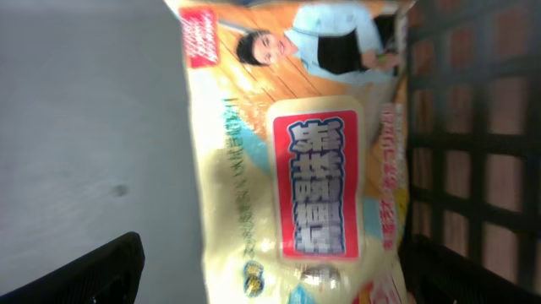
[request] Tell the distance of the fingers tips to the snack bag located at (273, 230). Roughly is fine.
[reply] Something like 5 cm.
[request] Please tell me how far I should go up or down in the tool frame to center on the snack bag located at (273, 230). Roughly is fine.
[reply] Move 3 cm down.
